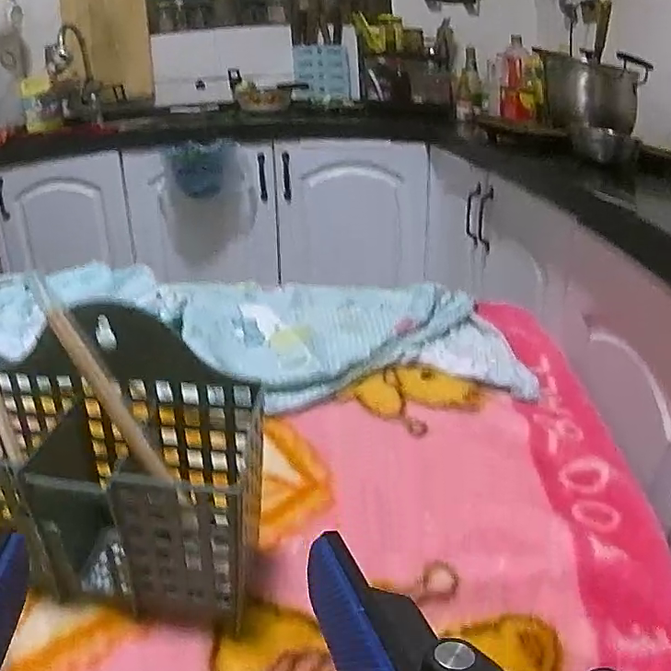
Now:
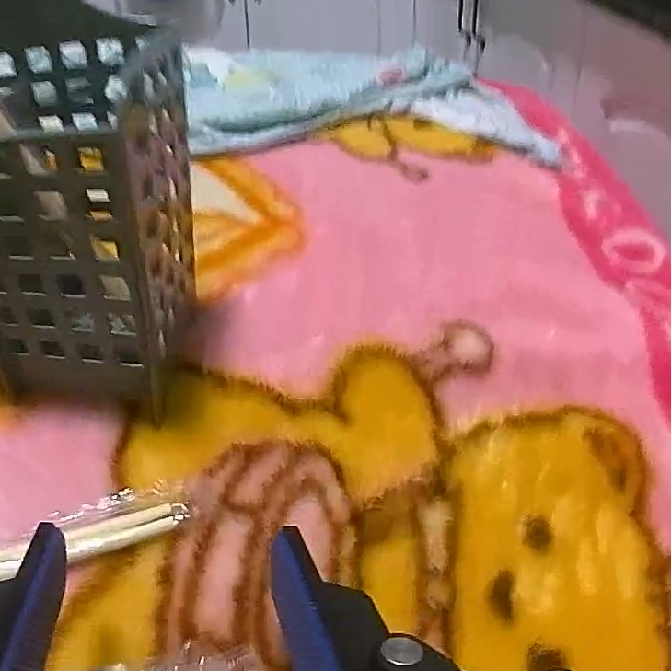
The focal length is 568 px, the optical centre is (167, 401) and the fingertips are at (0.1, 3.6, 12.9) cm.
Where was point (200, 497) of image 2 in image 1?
out of view
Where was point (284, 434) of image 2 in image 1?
[316, 645]
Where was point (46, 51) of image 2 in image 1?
[170, 385]
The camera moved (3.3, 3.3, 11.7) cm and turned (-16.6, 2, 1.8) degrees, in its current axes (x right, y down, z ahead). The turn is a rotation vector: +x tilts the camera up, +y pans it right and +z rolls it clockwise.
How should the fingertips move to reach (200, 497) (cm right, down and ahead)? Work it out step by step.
In image 1: out of view, so can't triangulate
Estimated depth ≈ 17.7 cm
Right of the camera = (x - centre x) × depth / focal length = (200 - 167) × 17.7 / 568 = 1.0 cm
Down from the camera = (y - centre y) × depth / focal length = (497 - 401) × 17.7 / 568 = 3.0 cm
From the fingertips = (right, down, depth) - fingertips = (1.0, 3.0, 17.7) - (0.1, 3.6, 12.9) = (0.9, -0.6, 4.8) cm
Would the fingertips close on that exact spot? no
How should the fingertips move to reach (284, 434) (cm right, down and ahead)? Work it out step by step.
In image 1: (316, 645)
Lens distortion: too large to triangulate
Estimated depth ≈ 19.0 cm
Right of the camera = (x - centre x) × depth / focal length = (284 - 167) × 19.0 / 568 = 3.9 cm
Down from the camera = (y - centre y) × depth / focal length = (434 - 401) × 19.0 / 568 = 1.1 cm
From the fingertips = (right, down, depth) - fingertips = (3.9, 1.1, 19.0) - (0.1, 3.6, 12.9) = (3.8, -2.5, 6.1) cm
Would the fingertips close on that exact spot? no
